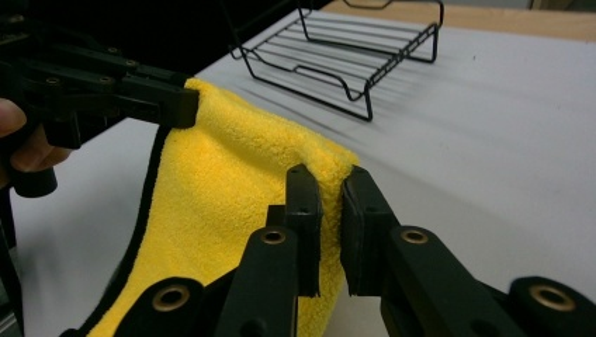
**Question:** Who is nearer to the camera, pixel (390,48) or pixel (262,256)?
**Answer:** pixel (262,256)

**Question:** Please tell me the depth of pixel (333,159) as seen from the camera. (Unit: millimetres)
**Answer:** 99 mm

**Question:** Length of the straight line joining pixel (333,159) and pixel (262,256) in millimetres?
**Answer:** 46 mm

